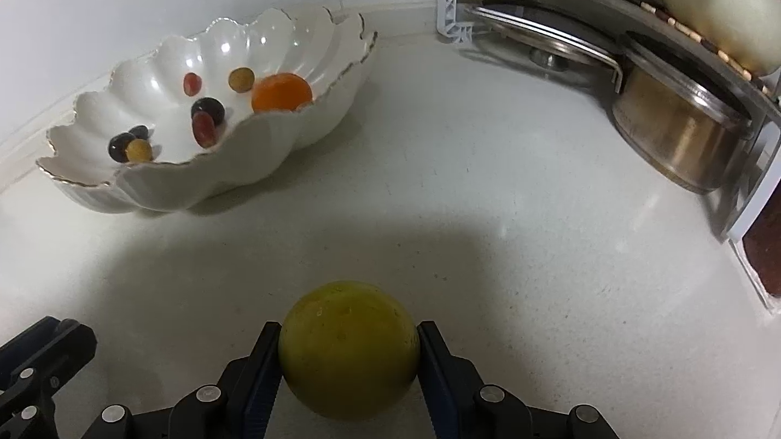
Tell me the width of the larger yellow-green round fruit in the real world. Measure in centimetres. Just the number. 4.4
What's the distance to the larger yellow-green round fruit from the camera position in centimetres? Just the number. 9.0
